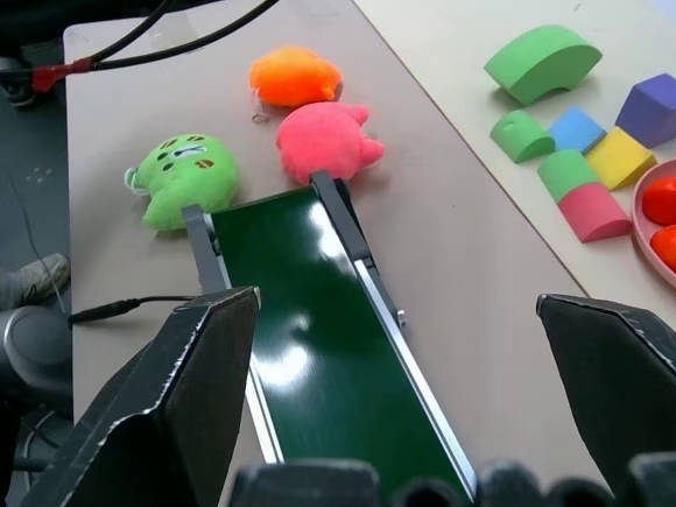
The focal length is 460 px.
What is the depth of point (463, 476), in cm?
22.8
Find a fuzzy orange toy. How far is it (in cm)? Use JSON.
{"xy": [291, 76], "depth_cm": 47.8}
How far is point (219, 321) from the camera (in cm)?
7.7
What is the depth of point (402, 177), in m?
0.45
